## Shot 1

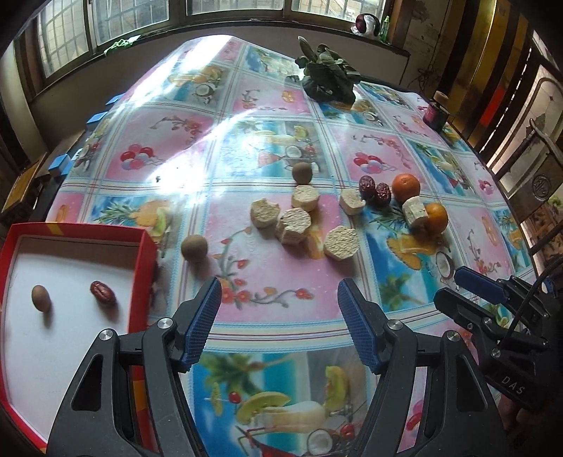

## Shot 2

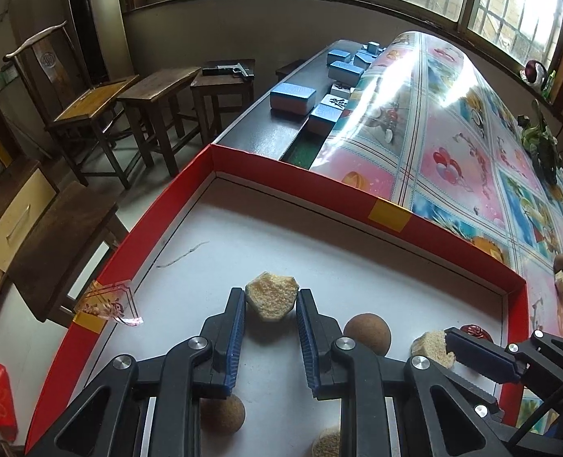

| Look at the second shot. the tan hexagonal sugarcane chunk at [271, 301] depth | 0.11 metres |
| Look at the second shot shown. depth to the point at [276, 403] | 0.10 metres |
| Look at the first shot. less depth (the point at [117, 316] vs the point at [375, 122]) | the point at [117, 316] |
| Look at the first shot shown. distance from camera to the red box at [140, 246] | 0.14 metres |
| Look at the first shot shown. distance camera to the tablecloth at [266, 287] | 0.16 metres |
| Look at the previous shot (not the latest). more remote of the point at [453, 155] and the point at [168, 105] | the point at [453, 155] |
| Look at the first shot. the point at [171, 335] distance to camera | 0.07 metres |
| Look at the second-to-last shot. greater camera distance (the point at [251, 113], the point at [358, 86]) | the point at [358, 86] |
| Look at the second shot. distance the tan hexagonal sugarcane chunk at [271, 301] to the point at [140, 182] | 1.32 metres |
